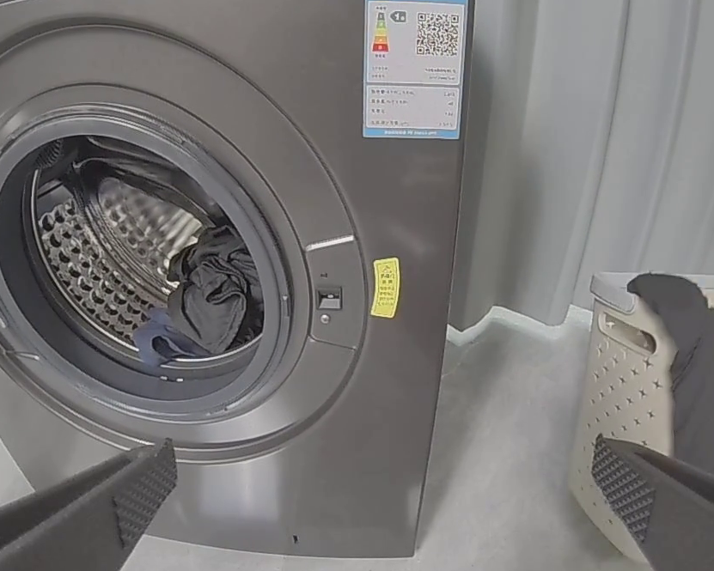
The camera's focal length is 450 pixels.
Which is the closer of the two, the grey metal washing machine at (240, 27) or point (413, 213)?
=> The grey metal washing machine at (240, 27).
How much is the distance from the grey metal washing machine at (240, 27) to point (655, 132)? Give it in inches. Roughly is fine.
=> 36 in.
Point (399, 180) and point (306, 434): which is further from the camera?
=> Point (306, 434).
